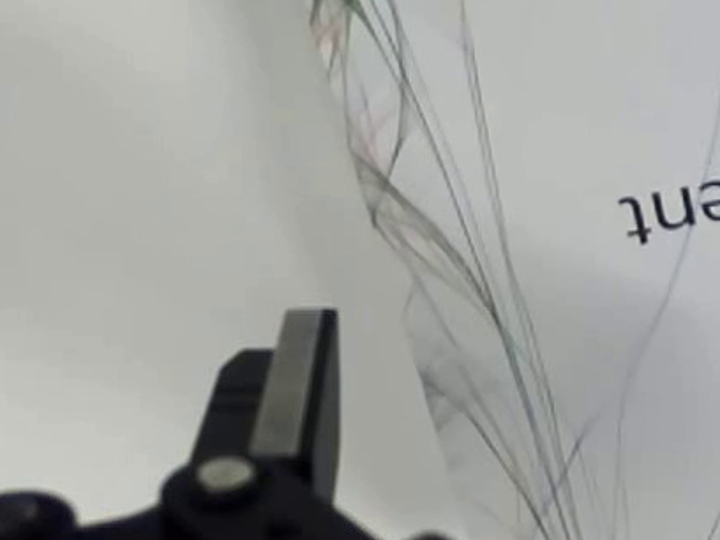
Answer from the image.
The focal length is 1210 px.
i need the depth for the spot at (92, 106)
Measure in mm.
approx. 293 millimeters
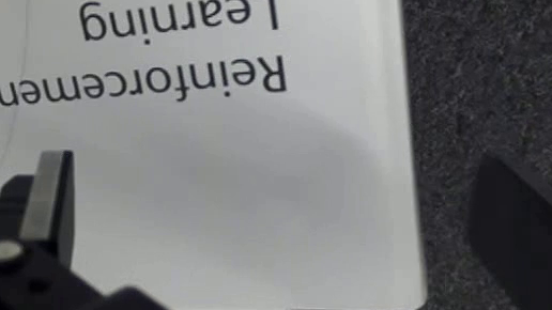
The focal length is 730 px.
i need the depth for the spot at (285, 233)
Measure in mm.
approx. 238 millimeters
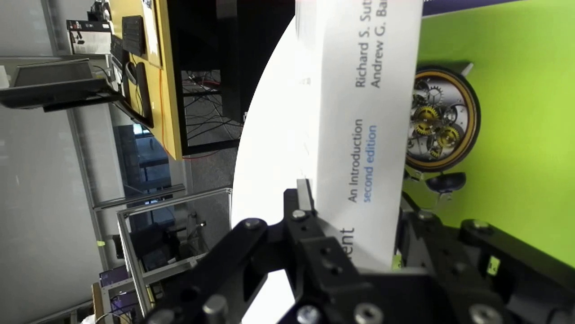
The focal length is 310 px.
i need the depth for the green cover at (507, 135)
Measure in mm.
approx. 160 millimeters
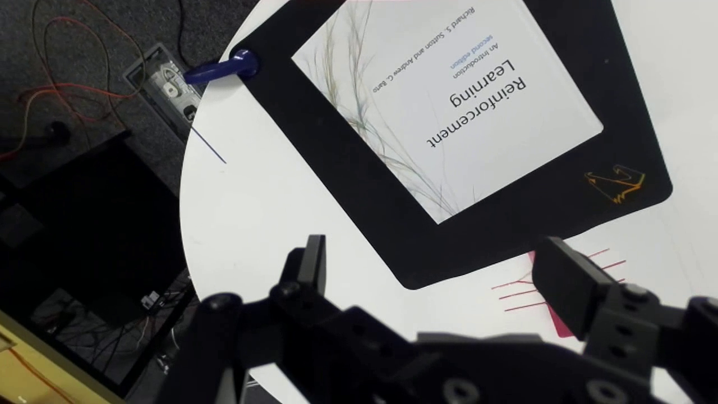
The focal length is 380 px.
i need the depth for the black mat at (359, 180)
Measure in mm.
approx. 519 millimeters
